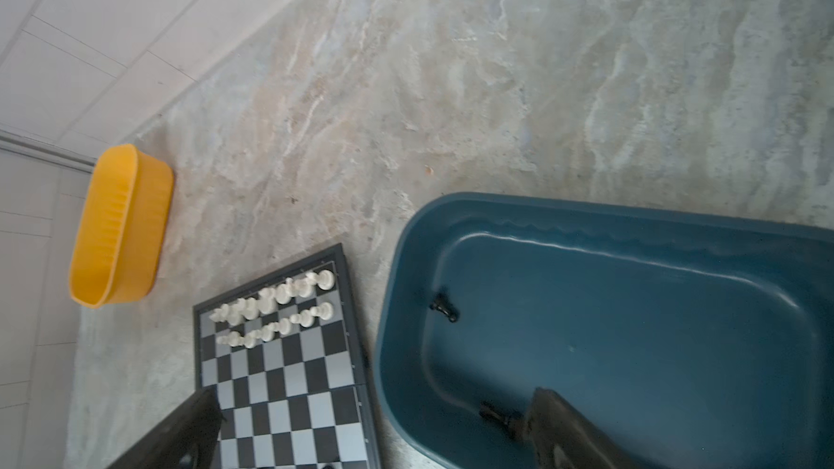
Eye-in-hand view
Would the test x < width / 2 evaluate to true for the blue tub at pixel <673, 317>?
no
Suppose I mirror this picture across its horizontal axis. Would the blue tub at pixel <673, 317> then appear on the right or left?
right
